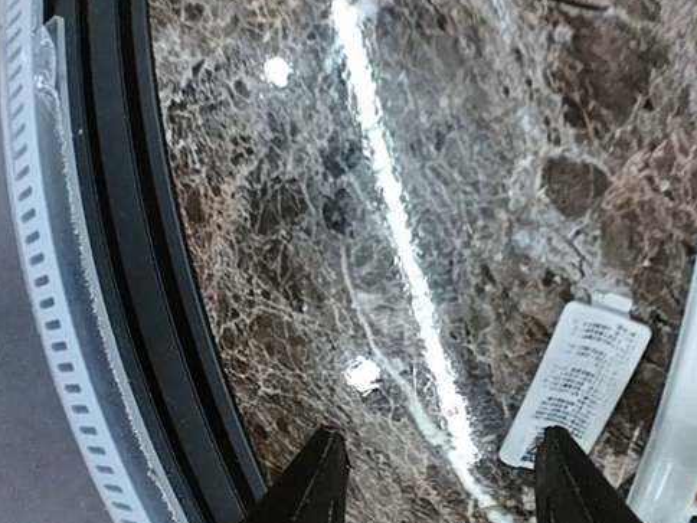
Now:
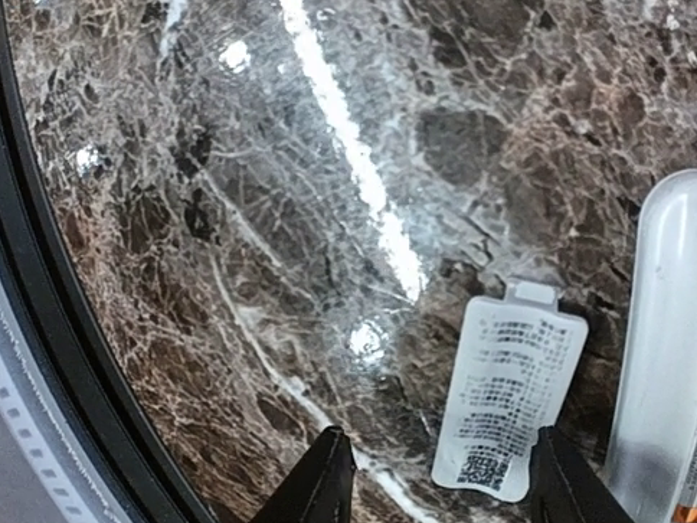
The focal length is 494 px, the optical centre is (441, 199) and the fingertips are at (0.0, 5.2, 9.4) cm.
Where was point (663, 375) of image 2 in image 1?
out of view
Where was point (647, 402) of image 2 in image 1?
[689, 391]
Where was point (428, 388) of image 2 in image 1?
[513, 376]
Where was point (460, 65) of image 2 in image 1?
[582, 127]
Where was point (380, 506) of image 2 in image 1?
[443, 481]
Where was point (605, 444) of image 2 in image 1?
[646, 434]
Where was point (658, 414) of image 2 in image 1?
out of view
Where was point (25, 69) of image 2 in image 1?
[166, 52]
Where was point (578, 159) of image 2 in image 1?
[657, 209]
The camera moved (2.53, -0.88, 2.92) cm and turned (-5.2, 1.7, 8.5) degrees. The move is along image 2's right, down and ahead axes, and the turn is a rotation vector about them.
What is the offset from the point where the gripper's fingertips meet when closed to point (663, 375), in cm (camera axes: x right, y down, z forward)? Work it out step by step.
In image 1: out of view, so can't triangulate
Estimated depth ~ 7.5 cm
Right of the camera ~ 3.8 cm
Down from the camera ~ 3.0 cm
From the fingertips = (right, down, depth) - fingertips = (3.8, 3.0, 7.5) - (0.0, 5.2, 9.4) = (3.8, -2.2, -1.9) cm
Between the fingers? no
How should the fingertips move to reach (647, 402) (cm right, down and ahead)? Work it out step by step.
In image 1: (689, 391)
Lens distortion: large, but it mostly cancels out here
With the camera's turn undone = (689, 391) rotated by (5.2, -1.7, -8.5) degrees = (686, 303)
Shift in y = 303 - 402 = -99 px
Pixels from centre = 303 - 199 = 104 px
Depth = (focal length * move down - pixels from centre * move ahead) / shift = (494 * (-0.88) - 104 * 2.92) / (-99) = (-434.72 - 303.68) / (-99) = -738.4 / (-99) = 7.5 cm
Right of the camera ~ 3.5 cm
Down from the camera ~ 3.5 cm
From the fingertips = (right, down, depth) - fingertips = (3.5, 3.5, 7.5) - (0.0, 5.2, 9.4) = (3.5, -1.7, -1.9) cm
Between the fingers? no
